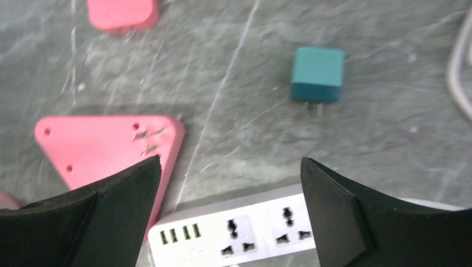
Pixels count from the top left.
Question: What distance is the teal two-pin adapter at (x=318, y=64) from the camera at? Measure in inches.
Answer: Approximately 8.1 in.

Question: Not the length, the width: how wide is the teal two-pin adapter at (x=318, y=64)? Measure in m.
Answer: Approximately 0.042 m.

